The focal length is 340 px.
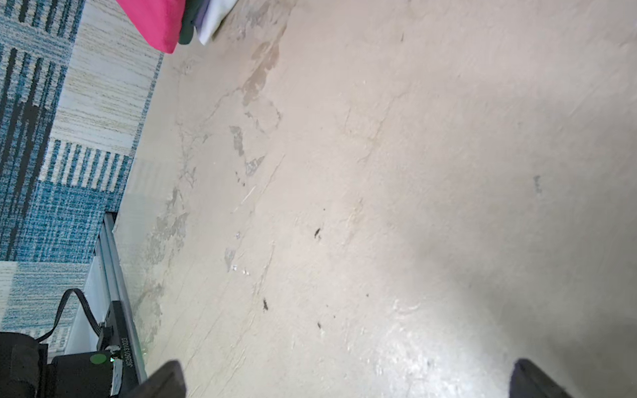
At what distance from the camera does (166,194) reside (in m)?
0.41

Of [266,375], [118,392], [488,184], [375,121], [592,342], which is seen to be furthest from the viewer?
[118,392]

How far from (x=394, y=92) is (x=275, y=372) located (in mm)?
168

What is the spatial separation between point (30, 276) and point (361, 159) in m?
0.70

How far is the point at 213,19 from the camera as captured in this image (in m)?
0.35

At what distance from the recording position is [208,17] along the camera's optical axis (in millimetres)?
347

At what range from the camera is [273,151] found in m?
0.25

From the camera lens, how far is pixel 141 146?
0.53 meters

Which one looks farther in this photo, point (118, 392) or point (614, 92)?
point (118, 392)

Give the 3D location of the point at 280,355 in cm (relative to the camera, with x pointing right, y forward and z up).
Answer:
(-2.2, 20.8, -8.8)

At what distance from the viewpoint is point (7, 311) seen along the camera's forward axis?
628 mm

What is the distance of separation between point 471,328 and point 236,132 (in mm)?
238

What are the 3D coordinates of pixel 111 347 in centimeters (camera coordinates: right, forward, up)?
(-24.1, 42.4, -16.3)

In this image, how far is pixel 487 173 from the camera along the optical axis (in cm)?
12.7

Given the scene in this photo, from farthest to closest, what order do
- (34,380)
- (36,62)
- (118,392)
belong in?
(36,62)
(118,392)
(34,380)

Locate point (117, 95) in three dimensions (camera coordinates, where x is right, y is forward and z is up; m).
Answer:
(-0.327, 0.576, 0.161)

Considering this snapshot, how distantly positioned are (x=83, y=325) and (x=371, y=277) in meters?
0.63

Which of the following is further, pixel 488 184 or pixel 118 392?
pixel 118 392

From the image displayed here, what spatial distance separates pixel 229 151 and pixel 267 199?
82mm

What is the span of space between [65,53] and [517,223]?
63.7 cm

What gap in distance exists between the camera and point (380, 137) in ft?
0.56

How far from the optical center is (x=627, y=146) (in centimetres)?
9.5

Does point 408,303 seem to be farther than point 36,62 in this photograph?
No
